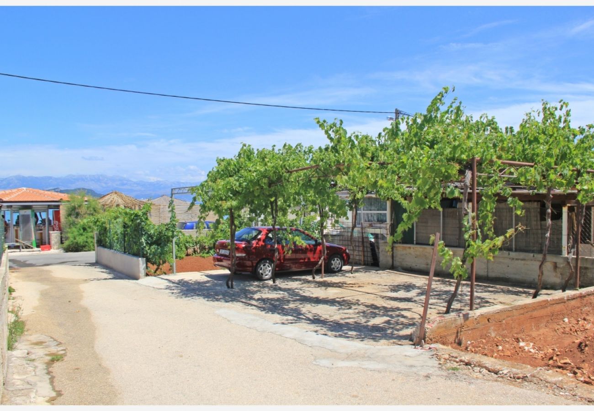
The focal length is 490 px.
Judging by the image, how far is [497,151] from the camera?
9.14 meters

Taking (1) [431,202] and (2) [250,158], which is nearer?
(1) [431,202]

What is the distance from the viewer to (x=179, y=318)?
9.59 meters

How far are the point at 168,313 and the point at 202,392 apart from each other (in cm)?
489

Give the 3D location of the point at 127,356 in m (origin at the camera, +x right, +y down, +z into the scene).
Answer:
(-2.44, 2.17, 7.02)

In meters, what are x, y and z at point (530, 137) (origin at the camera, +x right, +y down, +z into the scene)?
(4.67, -1.36, 9.77)

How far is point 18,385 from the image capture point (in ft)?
19.0

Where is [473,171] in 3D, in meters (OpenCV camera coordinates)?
(2.84, -0.55, 7.85)

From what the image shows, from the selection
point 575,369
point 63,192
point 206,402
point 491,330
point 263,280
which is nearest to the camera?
point 206,402

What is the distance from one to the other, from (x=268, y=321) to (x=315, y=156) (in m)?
3.60

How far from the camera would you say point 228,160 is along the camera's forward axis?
12898 millimetres

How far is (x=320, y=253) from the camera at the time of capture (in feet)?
51.6

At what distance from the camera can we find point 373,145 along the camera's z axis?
10266 millimetres

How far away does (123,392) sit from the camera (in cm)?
555

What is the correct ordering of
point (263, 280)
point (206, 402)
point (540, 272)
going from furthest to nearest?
point (263, 280) > point (540, 272) > point (206, 402)

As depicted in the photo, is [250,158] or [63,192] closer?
[250,158]

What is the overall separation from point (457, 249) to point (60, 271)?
13.9 m

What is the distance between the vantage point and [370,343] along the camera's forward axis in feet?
25.3

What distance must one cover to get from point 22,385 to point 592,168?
10.6 meters

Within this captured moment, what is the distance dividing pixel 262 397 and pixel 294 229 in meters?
10.2

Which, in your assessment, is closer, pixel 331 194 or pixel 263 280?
pixel 331 194

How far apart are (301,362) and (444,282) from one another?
28.8ft

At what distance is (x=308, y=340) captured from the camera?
7.84 metres
